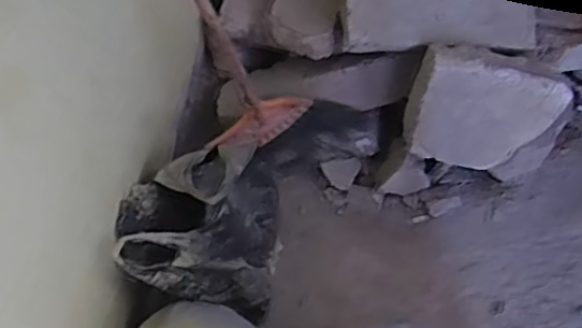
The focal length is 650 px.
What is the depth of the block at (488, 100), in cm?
116.5
